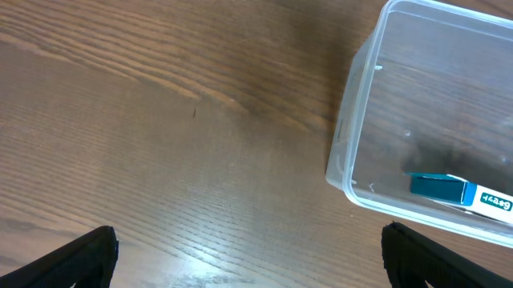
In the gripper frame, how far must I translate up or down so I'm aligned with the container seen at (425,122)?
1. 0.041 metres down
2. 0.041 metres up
1
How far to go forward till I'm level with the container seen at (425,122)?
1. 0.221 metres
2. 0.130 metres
1
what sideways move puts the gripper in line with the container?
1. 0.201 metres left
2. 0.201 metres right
2
